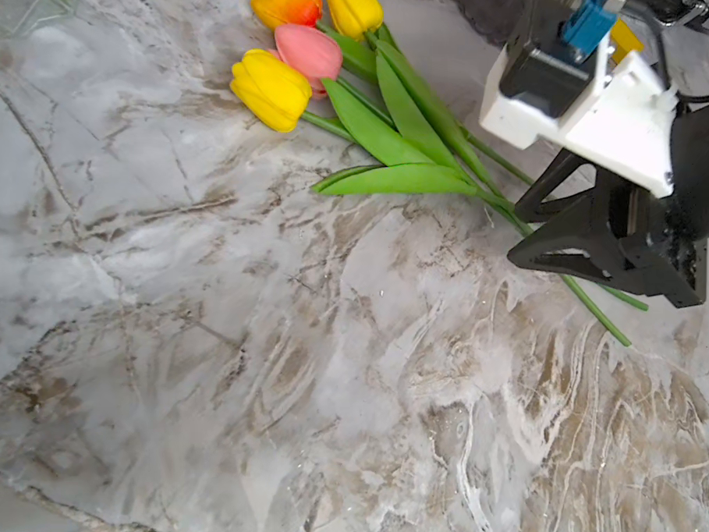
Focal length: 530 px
The z-distance from the camera to the yellow tulip @ 274,91 is 29.6cm.
The range from the camera to the pink tulip @ 306,49 is 30.4cm.
The yellow tulip @ 274,91 is roughly 3.1cm across.
